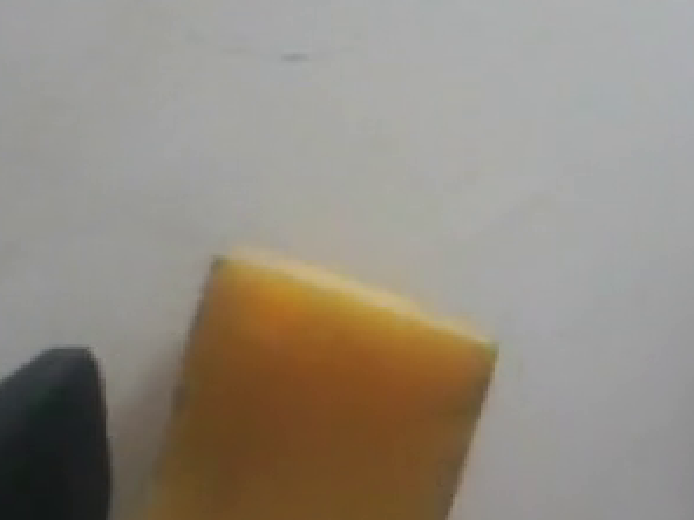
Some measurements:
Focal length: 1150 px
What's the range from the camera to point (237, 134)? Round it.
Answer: 18 centimetres
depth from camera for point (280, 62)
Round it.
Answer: 18 centimetres
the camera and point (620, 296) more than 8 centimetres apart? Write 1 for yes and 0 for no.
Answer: 1
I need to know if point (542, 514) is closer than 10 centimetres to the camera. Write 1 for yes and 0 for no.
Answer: 0
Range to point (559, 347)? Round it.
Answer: 17 centimetres
